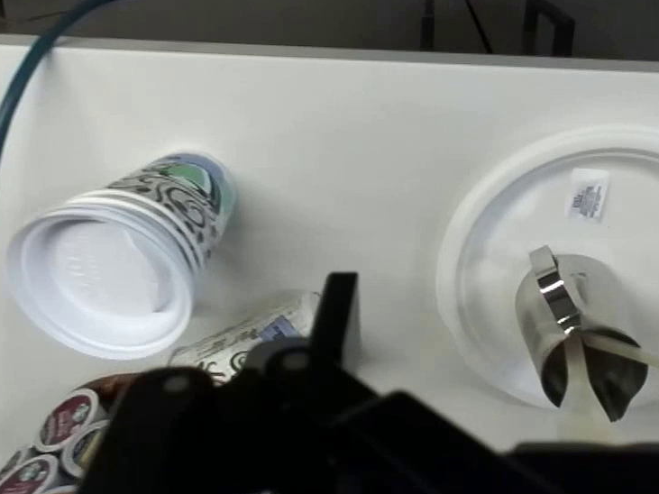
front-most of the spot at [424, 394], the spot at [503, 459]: the spot at [503, 459]
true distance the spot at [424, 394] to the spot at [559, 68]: 27 cm
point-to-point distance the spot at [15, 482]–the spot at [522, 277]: 36 cm
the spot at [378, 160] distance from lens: 44 cm
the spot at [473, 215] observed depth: 43 cm
